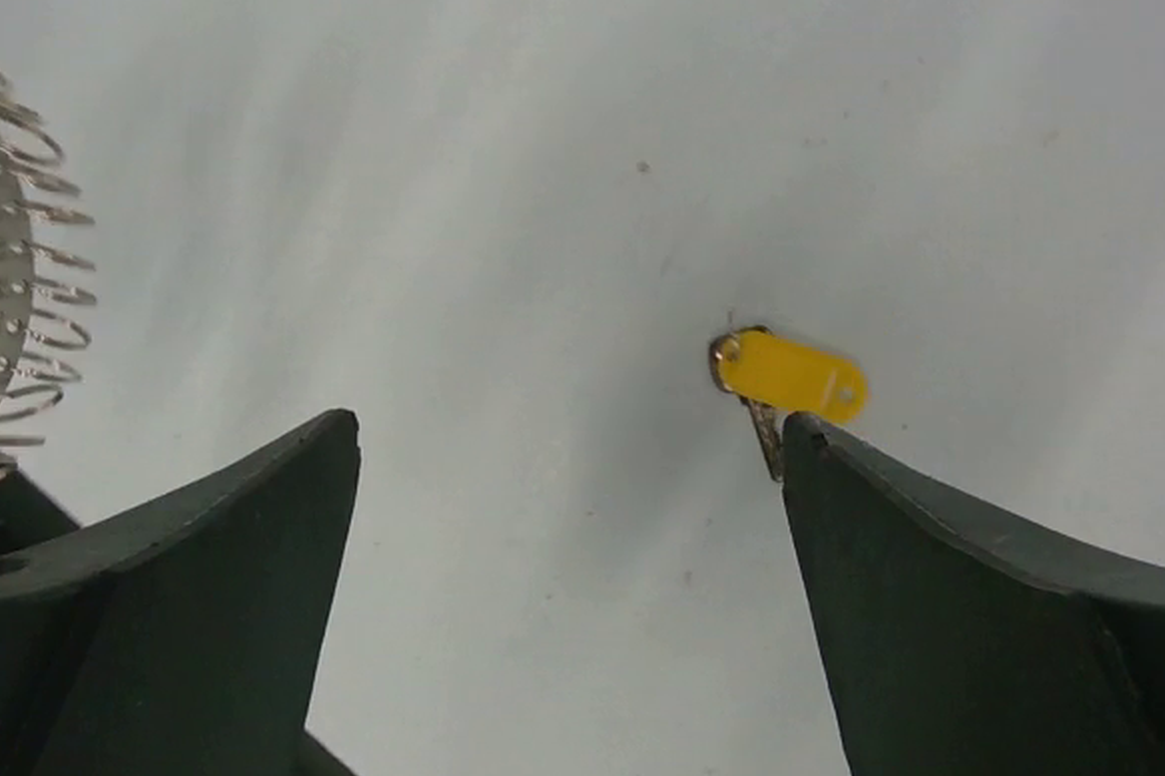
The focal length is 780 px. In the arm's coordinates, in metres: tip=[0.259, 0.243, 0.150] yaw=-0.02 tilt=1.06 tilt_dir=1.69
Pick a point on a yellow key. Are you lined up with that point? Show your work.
Yellow key: pixel (771, 370)
Where the gripper would land if lowered vertically: (664, 442)
Error right in the image: about 0.038 m
Error up in the image: about 0.024 m
Image right, in the arm's axes = (cos(yaw), sin(yaw)) = (cos(-0.02), sin(-0.02)) = (1.000, -0.020)
Image up, in the arm's axes = (-sin(yaw), cos(yaw)) = (0.020, 1.000)
Move = error right * image right + error up * image up = 0.038 * (1.000, -0.020) + 0.024 * (0.020, 1.000) = (0.038, 0.023) m
New position = tip + move = (0.259, 0.243) + (0.038, 0.023) = (0.297, 0.266) m
Length of the move = sqrt(0.038^2 + 0.023^2) = 0.044 m
Lined up (within 0.02 m)? 0.044 >= 0.02, so no
